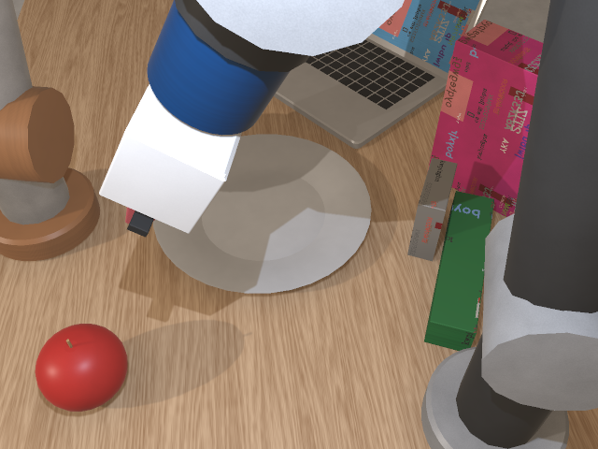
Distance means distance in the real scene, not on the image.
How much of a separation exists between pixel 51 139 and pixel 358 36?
0.46m

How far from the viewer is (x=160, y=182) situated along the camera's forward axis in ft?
1.02

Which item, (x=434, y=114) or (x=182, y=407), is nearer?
(x=182, y=407)

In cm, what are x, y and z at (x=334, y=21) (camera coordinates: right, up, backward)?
(1.4, 7.6, -22.1)

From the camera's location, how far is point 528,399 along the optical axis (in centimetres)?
38.8

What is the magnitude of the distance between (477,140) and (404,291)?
0.19 metres

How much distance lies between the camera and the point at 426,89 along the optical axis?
849 mm

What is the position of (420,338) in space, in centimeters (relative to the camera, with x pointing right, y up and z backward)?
(12.2, -11.4, -59.2)

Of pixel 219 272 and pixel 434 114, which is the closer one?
pixel 219 272

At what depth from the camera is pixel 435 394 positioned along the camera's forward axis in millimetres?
515

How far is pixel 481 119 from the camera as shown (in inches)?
25.25

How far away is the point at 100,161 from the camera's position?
0.77m

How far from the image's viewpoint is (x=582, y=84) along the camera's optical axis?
0.780 ft

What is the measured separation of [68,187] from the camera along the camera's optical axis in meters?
0.69

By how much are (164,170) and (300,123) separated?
1.747ft

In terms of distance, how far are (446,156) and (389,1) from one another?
1.706 ft

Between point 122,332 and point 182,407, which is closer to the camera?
point 182,407

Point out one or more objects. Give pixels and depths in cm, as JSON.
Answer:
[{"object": "plate", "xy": [275, 219], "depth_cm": 69.4}, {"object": "box", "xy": [432, 209], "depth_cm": 59.8}]
